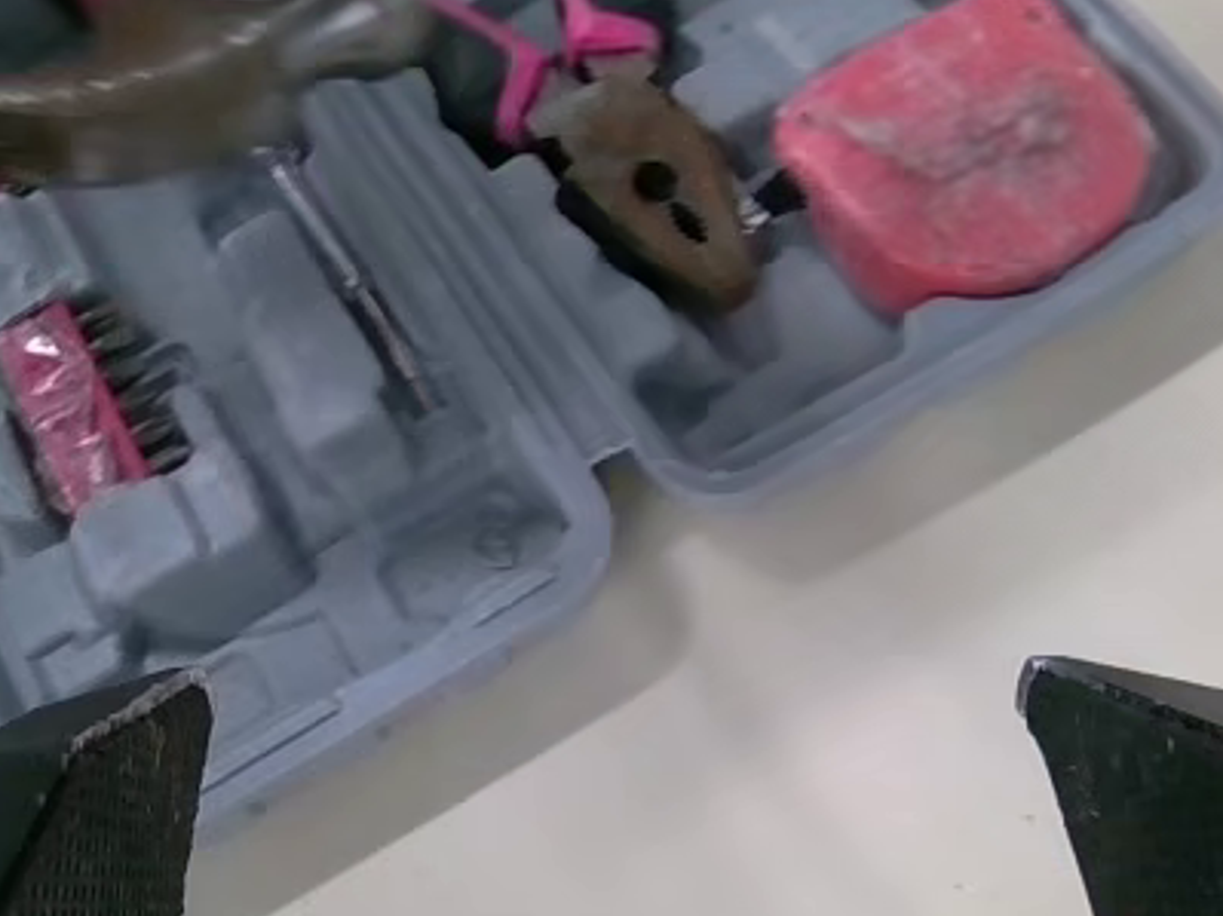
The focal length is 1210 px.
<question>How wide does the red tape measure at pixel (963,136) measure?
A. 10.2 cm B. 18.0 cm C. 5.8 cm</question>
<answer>C. 5.8 cm</answer>
